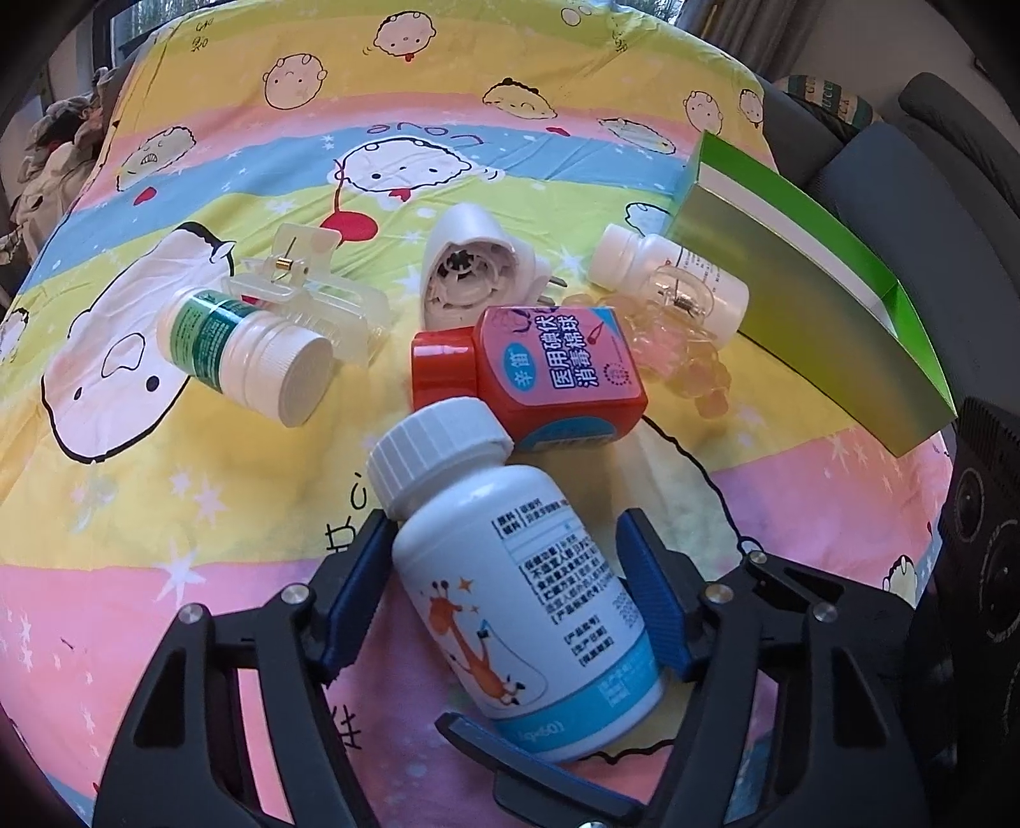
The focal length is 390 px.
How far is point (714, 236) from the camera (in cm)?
17.8
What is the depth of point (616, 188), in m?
0.28
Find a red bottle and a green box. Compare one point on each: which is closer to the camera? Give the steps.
Red bottle: pixel (554, 372), depth ≈ 13.1 cm
Green box: pixel (820, 288), depth ≈ 16.3 cm
Comparison: 13.1 < 16.3
Answer: red bottle
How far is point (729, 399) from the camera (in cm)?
18.7
